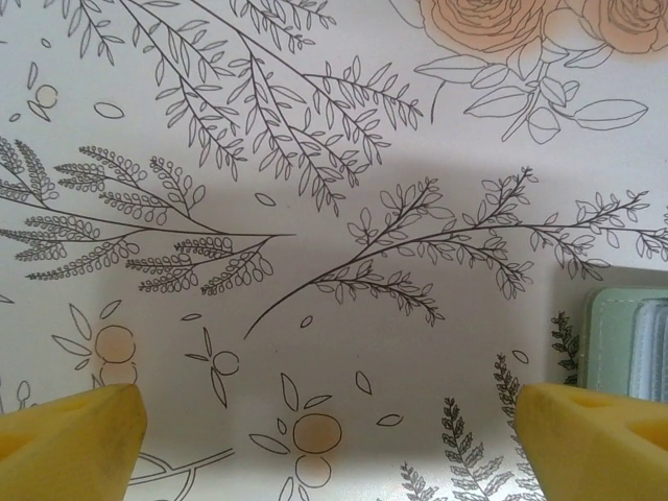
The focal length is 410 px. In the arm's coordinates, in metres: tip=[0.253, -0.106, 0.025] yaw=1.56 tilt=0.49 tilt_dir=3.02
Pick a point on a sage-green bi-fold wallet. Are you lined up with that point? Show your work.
Sage-green bi-fold wallet: pixel (622, 357)
Spot straight below the gripper: (342, 383)
Offset right in the image ≈ 0.071 m
Offset up in the image ≈ 0.006 m
Image right, in the arm's axes = (cos(yaw), sin(yaw)) = (cos(1.56), sin(1.56)) = (0.011, 1.000)
Image up, in the arm's axes = (-sin(yaw), cos(yaw)) = (-1.000, 0.011)
Move = offset right · image right + offset up · image up = 0.071 · (0.011, 1.000) + 0.006 · (-1.000, 0.011) = (-0.005, 0.071) m
Target = tip + move = (0.253, -0.106) + (-0.005, 0.071) = (0.248, -0.035) m
Length of the move = √((-0.005)² + 0.071²) = 0.071 m
Lined up (within 0.02 m)? 0.071 ≥ 0.02, so no
